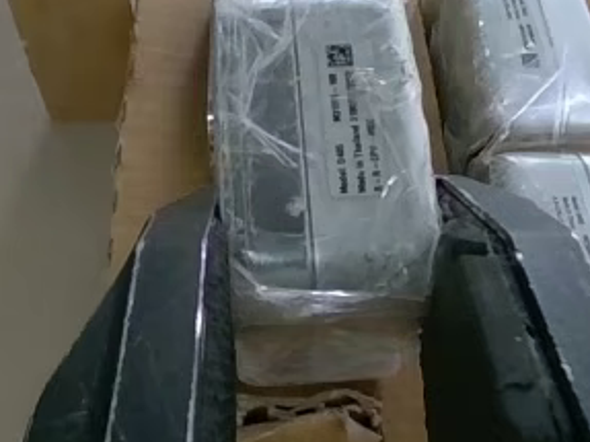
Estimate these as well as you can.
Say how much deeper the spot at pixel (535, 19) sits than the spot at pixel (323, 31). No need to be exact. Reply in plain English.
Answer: I'd say 2 inches.
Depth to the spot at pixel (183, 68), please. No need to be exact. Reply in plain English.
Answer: Depth: 6 inches.
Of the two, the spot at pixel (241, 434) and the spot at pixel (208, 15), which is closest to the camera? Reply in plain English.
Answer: The spot at pixel (241, 434) is closest.
